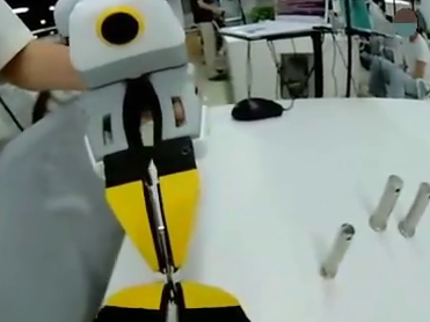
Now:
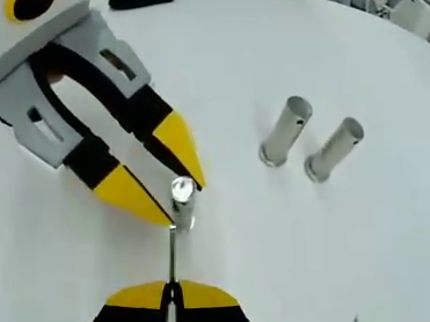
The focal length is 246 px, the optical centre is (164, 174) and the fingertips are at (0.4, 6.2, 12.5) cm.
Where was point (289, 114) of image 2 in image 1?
[390, 186]
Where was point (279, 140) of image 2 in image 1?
[382, 210]
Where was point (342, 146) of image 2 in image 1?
[421, 206]
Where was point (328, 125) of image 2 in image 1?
[409, 198]
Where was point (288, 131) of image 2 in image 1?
[388, 202]
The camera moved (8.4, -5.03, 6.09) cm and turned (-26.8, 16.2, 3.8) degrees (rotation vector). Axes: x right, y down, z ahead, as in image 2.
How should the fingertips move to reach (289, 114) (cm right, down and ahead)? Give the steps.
Match in image 1: (390, 186)
Lens distortion: too large to triangulate
Estimated depth ≈ 14.2 cm
Right of the camera ≈ 8.1 cm
Down from the camera ≈ -3.9 cm
Offset = (right, down, depth) - fingertips = (8.1, -3.9, 14.2) - (0.4, 6.2, 12.5) = (7.7, -10.1, 1.7) cm
Between the fingers? no
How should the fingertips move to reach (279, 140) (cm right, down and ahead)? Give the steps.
Match in image 1: (382, 210)
Lens distortion: too large to triangulate
Estimated depth ≈ 16.5 cm
Right of the camera ≈ 8.4 cm
Down from the camera ≈ -2.5 cm
Offset = (right, down, depth) - fingertips = (8.4, -2.5, 16.5) - (0.4, 6.2, 12.5) = (8.0, -8.7, 4.0) cm
Between the fingers? no
